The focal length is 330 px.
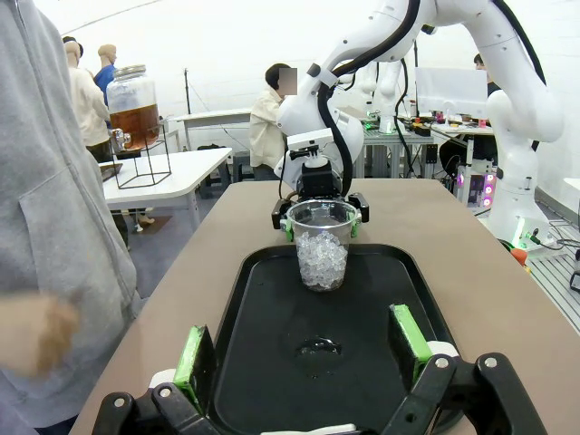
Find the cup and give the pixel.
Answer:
(322, 245)

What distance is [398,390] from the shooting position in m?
0.285

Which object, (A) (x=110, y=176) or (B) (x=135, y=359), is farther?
(A) (x=110, y=176)

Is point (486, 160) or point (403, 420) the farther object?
point (486, 160)

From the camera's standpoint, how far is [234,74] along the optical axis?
139.03 inches

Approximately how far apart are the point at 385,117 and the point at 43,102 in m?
2.292

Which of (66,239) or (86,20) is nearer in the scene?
(66,239)

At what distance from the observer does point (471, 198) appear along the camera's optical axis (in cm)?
258.4

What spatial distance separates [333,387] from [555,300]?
568 mm

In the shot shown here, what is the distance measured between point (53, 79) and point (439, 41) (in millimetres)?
4253

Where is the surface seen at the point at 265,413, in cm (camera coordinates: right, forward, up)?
(-2.3, 27.3, -17.9)

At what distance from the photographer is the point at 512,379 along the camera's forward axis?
0.080m

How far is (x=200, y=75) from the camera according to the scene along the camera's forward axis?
3.558 meters

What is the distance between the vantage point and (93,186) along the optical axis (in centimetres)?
40.7

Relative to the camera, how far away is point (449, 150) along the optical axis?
2727 mm

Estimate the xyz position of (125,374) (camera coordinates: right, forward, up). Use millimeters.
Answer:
(-187, 313, -172)

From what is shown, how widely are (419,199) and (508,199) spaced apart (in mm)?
239

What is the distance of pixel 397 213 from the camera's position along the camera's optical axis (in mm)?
676
